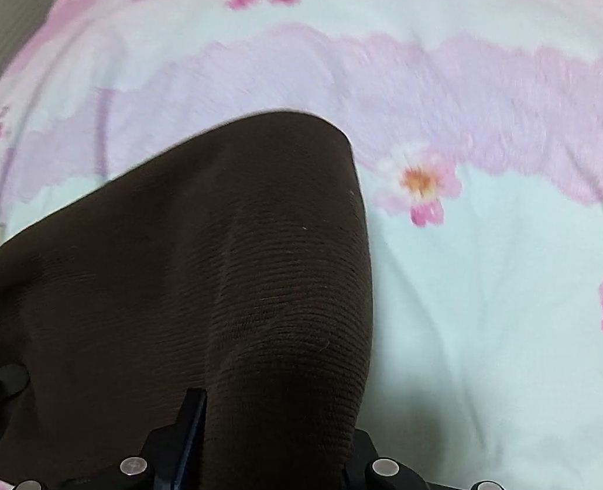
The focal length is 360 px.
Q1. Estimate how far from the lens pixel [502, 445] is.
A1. 15.3 cm

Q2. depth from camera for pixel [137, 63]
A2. 35.1 cm

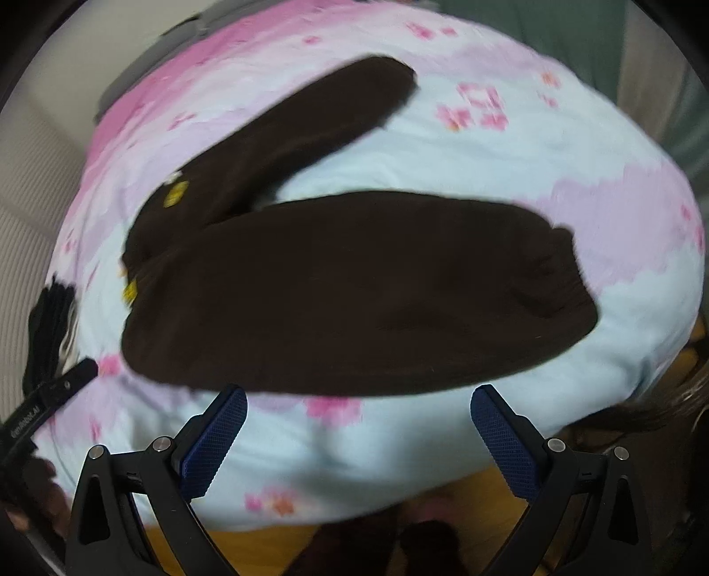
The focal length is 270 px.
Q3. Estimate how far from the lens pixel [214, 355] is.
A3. 24.6 cm

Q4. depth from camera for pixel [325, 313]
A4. 24.0 cm

